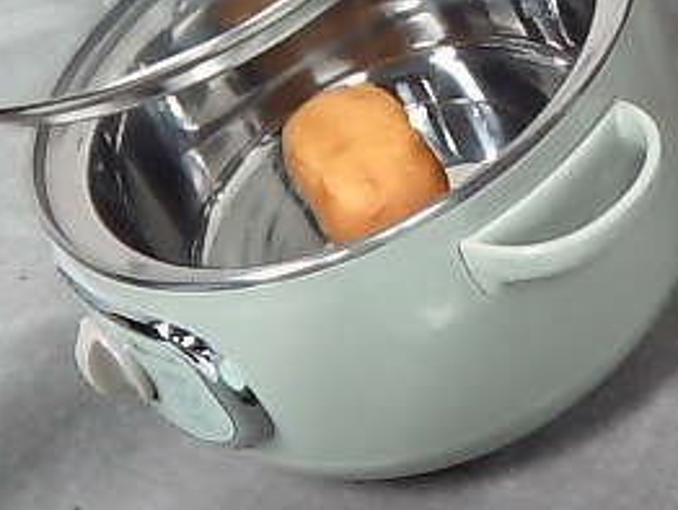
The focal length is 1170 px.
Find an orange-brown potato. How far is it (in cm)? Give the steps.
Position in the image: (355, 154)
Endpoints: (302, 193), (409, 126)
Apparent span = sqrt((409 - 302)^2 + (193 - 126)^2) = 126 px
True span ≈ 4.9 cm
Distance = focal length * true span / apparent span = 1170 * 4.9 / 126 = 45.5 cm
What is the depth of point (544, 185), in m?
0.363
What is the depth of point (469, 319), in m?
0.378
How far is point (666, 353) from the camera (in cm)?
45.9
